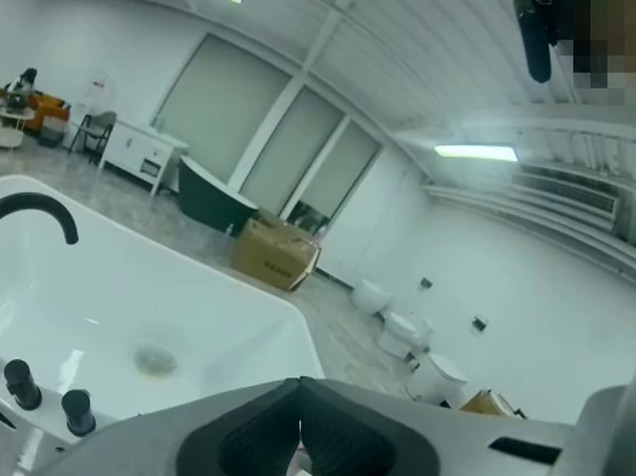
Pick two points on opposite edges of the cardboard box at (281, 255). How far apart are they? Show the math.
Physical span ≈ 85.7 cm
Edges: (240, 235), (311, 270)
Span in the image = √((311 - 240)² + (270 - 235)²) = 79 px
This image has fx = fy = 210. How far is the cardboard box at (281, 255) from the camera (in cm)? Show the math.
Distance from the camera = focal length · physical span / span in the image = 210 · 85.7 / 79 = 227.8 cm
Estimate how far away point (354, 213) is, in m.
3.710
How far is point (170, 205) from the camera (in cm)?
267.4
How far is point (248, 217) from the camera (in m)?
2.867
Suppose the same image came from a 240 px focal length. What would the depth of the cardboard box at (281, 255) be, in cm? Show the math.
Distance from the camera = focal length · physical span / span in the image = 240 · 85.7 / 79 = 260.4 cm
